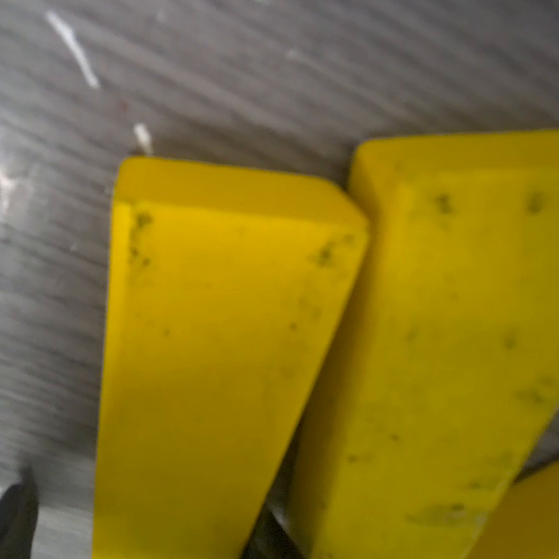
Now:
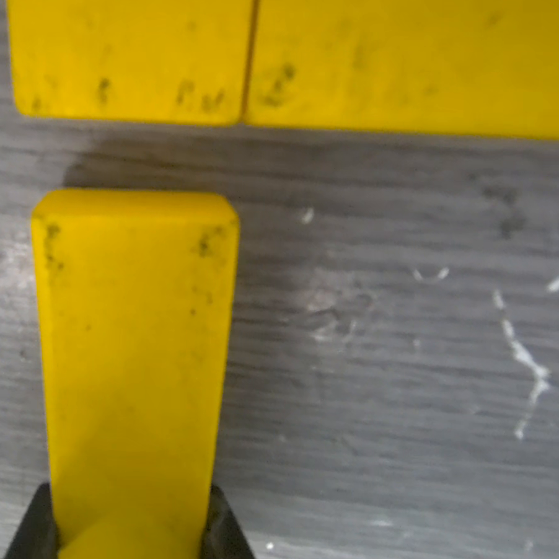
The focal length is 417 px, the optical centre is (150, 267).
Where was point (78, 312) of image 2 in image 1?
moved
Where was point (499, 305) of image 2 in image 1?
out of view
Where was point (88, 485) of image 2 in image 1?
moved
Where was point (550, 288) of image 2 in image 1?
out of view
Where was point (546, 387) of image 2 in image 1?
out of view
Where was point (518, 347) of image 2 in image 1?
out of view
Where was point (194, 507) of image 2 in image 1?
moved
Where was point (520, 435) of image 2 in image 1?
out of view
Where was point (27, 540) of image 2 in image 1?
on the gripper
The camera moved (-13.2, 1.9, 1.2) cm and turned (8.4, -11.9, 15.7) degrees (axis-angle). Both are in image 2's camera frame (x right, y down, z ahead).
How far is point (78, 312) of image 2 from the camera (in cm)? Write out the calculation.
In image 1: it moved, so can't triangulate
Depth ≈ 6.1 cm
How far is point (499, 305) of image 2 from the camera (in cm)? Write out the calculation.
In image 1: out of view, so can't triangulate
Depth ≈ 7.0 cm
